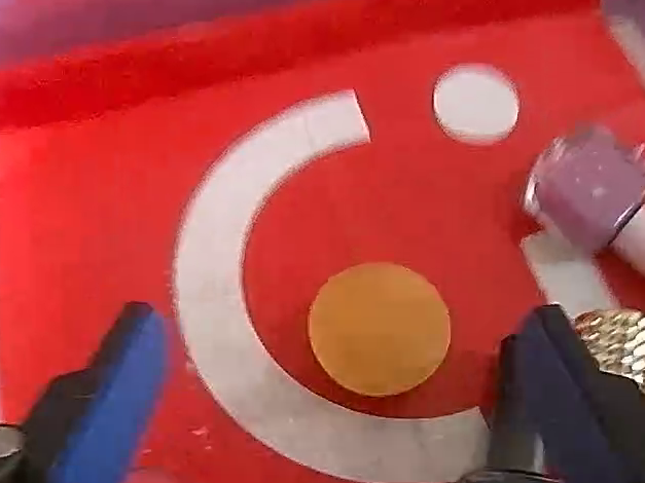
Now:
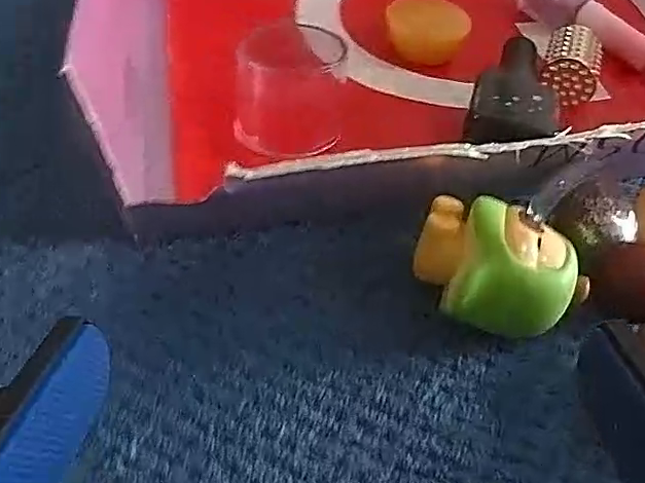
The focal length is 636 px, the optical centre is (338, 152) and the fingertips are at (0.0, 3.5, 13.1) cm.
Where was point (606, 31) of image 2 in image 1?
out of view
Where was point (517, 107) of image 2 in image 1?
out of view
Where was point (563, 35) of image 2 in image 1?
[598, 327]
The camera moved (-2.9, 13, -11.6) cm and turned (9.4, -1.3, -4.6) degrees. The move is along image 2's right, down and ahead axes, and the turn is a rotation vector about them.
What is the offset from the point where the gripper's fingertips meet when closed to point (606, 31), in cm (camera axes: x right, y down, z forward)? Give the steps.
Same point in image 1: out of view, so can't triangulate
Depth ≈ 28.2 cm
Right of the camera ≈ 12.8 cm
Down from the camera ≈ -5.8 cm
Offset = (right, down, depth) - fingertips = (12.8, -5.8, 28.2) - (0.0, 3.5, 13.1) = (12.8, -9.3, 15.1) cm
If I closed now, would that point be between the fingertips? no
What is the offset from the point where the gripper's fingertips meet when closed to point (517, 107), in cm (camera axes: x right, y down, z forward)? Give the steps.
Same point in image 1: out of view, so can't triangulate
Depth ≈ 21.8 cm
Right of the camera ≈ 6.3 cm
Down from the camera ≈ -1.6 cm
Offset = (right, down, depth) - fingertips = (6.3, -1.6, 21.8) - (0.0, 3.5, 13.1) = (6.3, -5.1, 8.7) cm
If I closed now, would that point be between the fingertips? no
